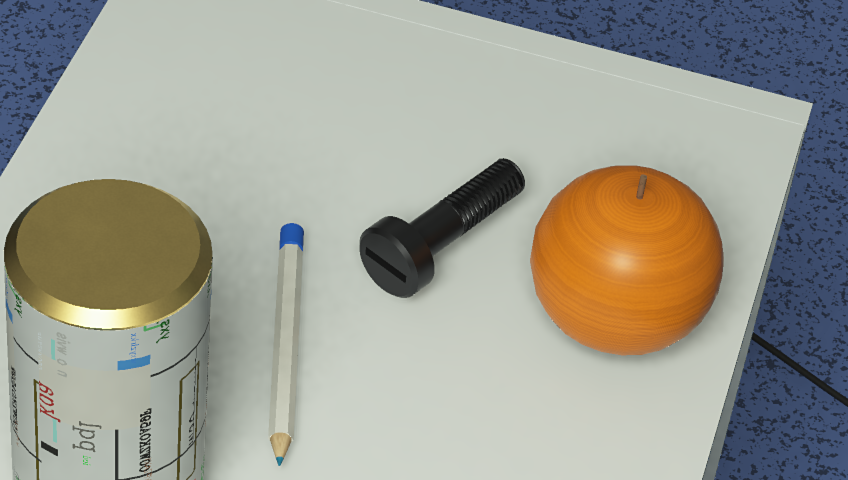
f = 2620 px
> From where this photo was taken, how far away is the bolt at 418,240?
Approx. 97.6 centimetres.
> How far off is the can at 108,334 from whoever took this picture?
Approx. 81.4 centimetres.
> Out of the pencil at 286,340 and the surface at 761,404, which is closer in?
The pencil at 286,340.
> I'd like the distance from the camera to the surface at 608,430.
Approx. 95.7 centimetres.
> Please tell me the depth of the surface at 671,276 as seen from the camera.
Approx. 94.0 centimetres.
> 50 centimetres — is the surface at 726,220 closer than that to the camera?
No.
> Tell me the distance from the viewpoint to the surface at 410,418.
Approx. 95.2 centimetres.
